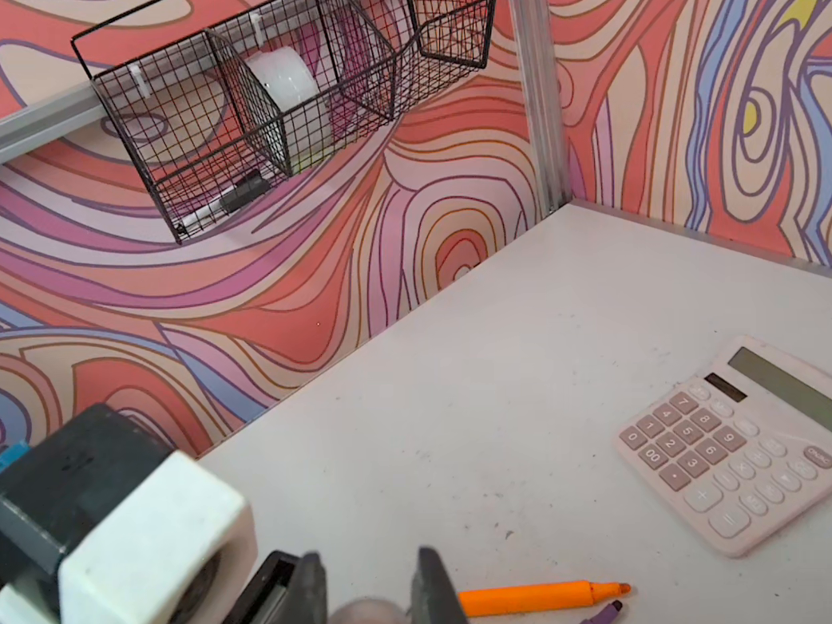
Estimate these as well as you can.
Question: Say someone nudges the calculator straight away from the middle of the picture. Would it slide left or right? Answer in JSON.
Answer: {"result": "right"}

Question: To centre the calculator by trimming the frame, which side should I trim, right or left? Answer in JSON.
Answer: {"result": "left"}

